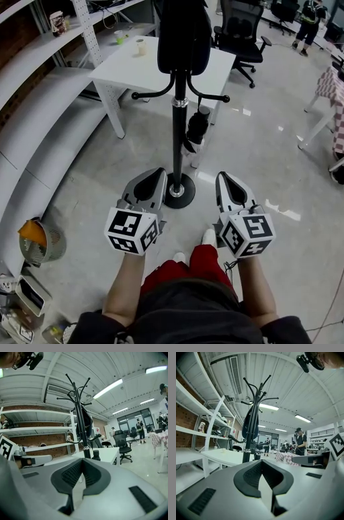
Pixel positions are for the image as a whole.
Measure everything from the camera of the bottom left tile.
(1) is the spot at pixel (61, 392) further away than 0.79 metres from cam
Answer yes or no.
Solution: yes
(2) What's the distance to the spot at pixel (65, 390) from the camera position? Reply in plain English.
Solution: That's 1.22 metres.
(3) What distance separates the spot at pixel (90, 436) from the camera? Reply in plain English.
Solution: About 2.06 metres.
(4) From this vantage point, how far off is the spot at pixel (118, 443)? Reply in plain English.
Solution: The camera is 1.70 metres from the spot at pixel (118, 443).
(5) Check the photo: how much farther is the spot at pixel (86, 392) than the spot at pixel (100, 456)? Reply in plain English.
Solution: The spot at pixel (86, 392) sits 0.95 metres further back.
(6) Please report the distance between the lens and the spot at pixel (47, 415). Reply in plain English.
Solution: I'd say 1.12 metres.
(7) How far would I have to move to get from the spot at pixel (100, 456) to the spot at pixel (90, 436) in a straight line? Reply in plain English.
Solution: I get 1.41 metres.
